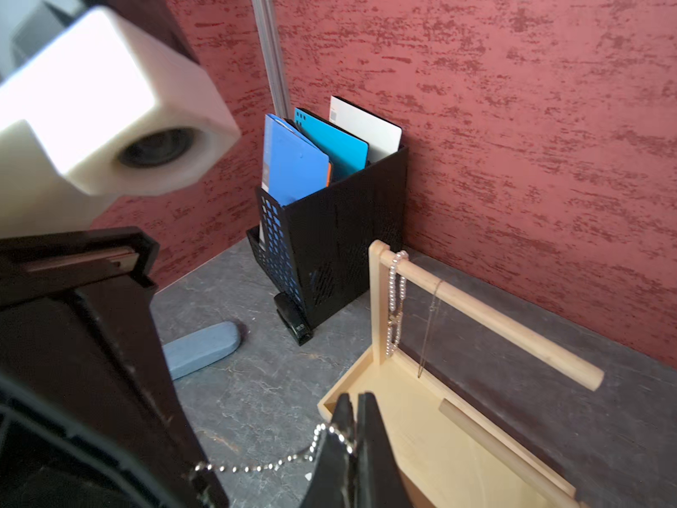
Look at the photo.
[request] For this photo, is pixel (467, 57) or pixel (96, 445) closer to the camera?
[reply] pixel (96, 445)
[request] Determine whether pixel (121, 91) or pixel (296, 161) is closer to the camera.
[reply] pixel (121, 91)
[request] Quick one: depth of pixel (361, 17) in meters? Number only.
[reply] 0.516
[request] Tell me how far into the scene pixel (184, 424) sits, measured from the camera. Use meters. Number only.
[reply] 0.093
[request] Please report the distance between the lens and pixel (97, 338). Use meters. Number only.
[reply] 0.091
